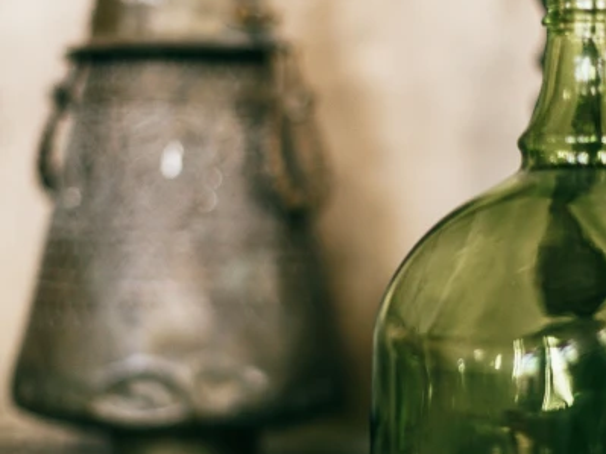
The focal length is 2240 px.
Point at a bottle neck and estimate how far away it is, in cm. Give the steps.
Position in the image: (588, 96)
Endpoints: (577, 164), (599, 12)
Size in pixels = √((599 − 577)² + (164 − 12)²) = 154 px
Actual size ≈ 6.1 cm
Distance from the camera = focal length × actual size ÷ size in pixels = 2240 × 6.1 ÷ 154 = 88.7 cm
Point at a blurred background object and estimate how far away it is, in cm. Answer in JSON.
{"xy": [178, 192], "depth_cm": 116.9}
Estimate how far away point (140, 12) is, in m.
1.183
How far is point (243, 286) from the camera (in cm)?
117.3
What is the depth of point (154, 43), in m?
1.171
